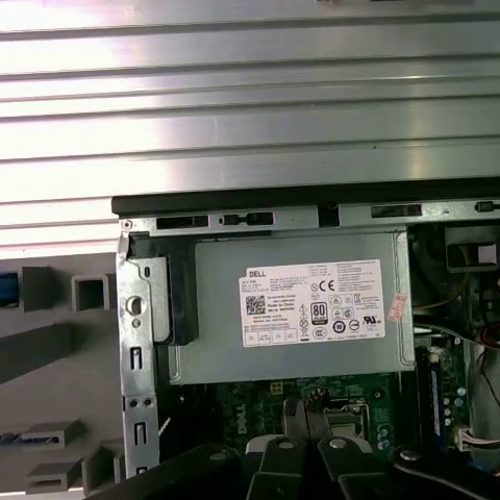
Test: the white label at (325, 301) width greater than 90mm? (yes/no)
=> no
Can u tell how long the white label at (325, 301) is
[mm]
=> 77mm
So how far away from us is the small pink sticker at (397, 309) in this picture, in mm?
=> 225mm
How far back from the lens is the grey metal box at (216, 358), in mm?
=> 222mm
Quick check: how far is the grey metal box at (216, 358) from the white label at (325, 301), in mm?
=> 66mm
